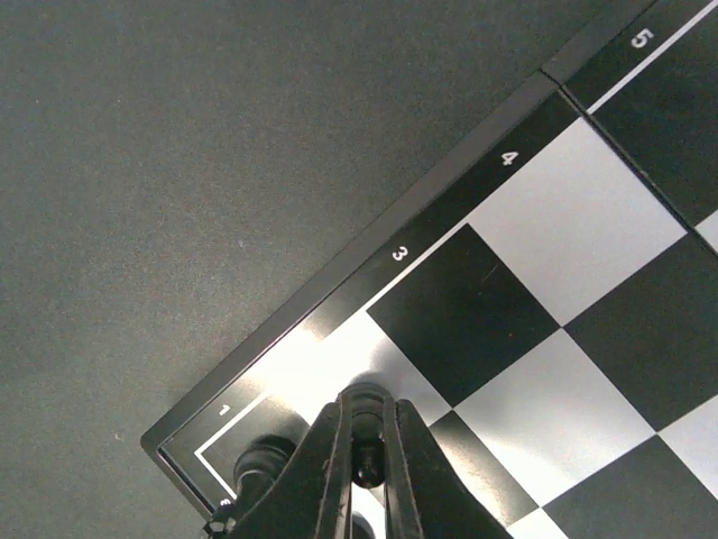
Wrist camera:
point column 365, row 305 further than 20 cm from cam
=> Nope
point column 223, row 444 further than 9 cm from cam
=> Yep
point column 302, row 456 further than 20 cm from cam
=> Nope
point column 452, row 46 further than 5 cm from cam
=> Yep
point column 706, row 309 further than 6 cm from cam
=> Yep
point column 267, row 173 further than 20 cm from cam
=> Nope
